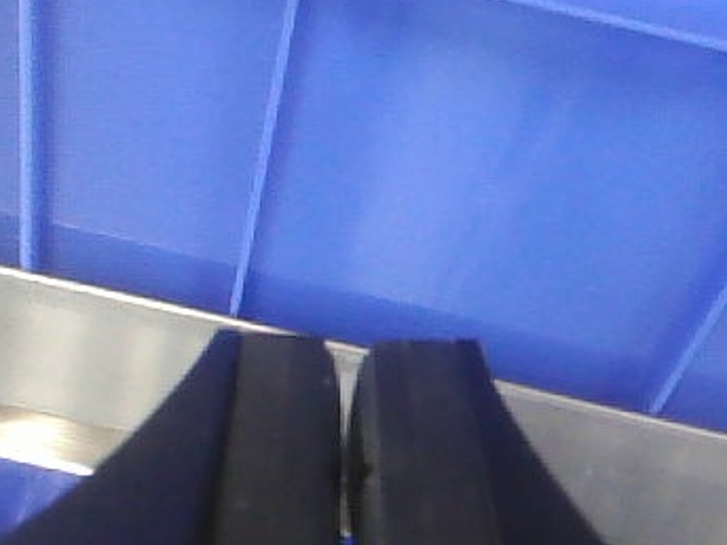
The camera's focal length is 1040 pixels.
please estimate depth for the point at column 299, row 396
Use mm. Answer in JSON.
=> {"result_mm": 112}
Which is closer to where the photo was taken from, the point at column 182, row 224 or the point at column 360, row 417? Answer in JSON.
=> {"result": "point at column 360, row 417"}
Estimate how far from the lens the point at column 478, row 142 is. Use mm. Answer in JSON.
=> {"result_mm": 276}
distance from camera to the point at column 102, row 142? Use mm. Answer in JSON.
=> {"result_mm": 295}
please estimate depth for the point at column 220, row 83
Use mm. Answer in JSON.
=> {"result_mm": 273}
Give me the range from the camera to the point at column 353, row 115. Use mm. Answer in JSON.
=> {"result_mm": 274}
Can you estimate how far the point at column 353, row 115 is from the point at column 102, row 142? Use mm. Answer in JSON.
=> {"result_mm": 75}
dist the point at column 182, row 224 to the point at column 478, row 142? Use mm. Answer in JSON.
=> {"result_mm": 95}
